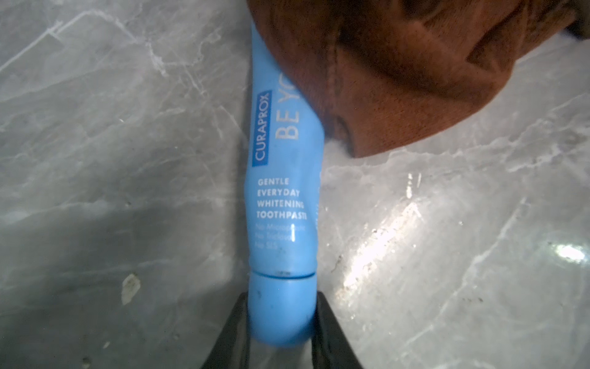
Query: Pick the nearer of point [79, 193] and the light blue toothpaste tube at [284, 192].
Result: The light blue toothpaste tube at [284, 192].
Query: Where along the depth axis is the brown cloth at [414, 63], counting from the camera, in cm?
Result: 8.7 centimetres.
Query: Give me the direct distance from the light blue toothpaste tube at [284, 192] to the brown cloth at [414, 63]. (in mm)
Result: 75 millimetres.
